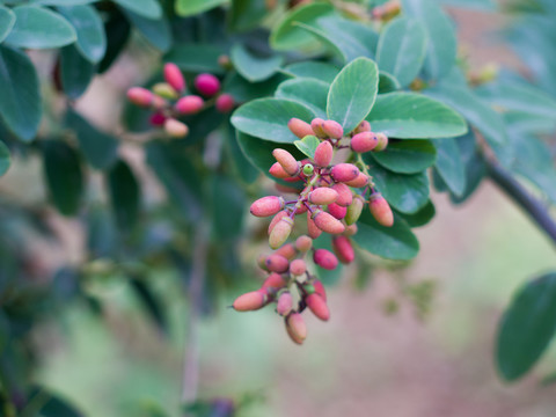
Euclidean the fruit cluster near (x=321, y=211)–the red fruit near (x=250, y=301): 3.9 cm.
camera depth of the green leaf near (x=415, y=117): 25.5 cm.
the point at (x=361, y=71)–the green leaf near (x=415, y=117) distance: 2.3 cm.
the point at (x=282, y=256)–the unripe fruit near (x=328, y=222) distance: 3.5 cm.
